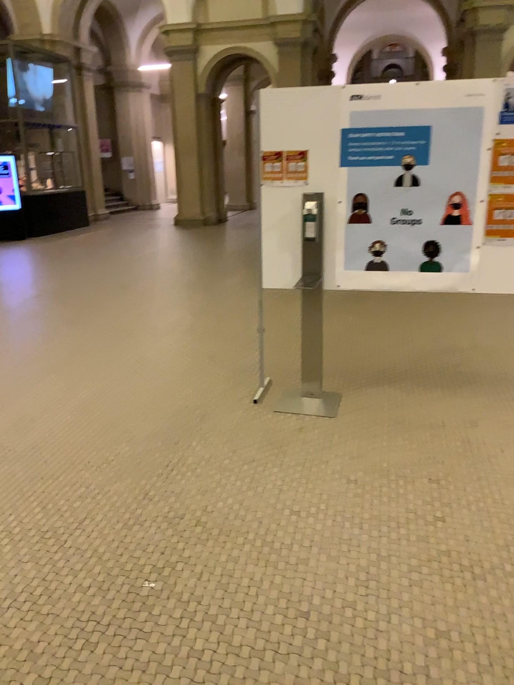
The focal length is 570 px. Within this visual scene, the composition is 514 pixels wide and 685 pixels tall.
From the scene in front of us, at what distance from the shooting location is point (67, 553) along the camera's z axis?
2.30 meters

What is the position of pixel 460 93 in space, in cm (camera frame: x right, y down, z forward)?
(114, -134, 315)

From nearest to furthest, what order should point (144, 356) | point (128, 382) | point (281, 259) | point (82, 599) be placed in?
point (82, 599), point (281, 259), point (128, 382), point (144, 356)

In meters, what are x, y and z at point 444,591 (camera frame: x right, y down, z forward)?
(0.69, 0.93, 2.06)

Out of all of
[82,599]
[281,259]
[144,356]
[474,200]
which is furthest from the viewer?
[144,356]

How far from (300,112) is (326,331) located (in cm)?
200

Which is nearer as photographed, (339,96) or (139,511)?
(139,511)

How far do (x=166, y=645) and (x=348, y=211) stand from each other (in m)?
2.53

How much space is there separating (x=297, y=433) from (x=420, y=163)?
1.72 m

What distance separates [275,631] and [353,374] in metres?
2.42

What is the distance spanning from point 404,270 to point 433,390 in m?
0.91

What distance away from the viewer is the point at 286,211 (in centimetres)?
354

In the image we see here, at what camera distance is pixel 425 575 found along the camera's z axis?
7.04 ft

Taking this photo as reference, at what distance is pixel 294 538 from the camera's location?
2.37 metres

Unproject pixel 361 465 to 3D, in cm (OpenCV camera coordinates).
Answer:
(55, 68, 293)

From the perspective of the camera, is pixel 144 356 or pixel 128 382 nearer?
pixel 128 382

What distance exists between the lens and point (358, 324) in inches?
195

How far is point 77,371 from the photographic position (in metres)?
4.30

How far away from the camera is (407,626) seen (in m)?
1.92

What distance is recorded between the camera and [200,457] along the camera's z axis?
306 cm

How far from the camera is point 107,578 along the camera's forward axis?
2.16 metres

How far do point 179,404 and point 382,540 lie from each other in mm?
1751

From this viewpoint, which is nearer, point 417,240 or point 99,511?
point 99,511
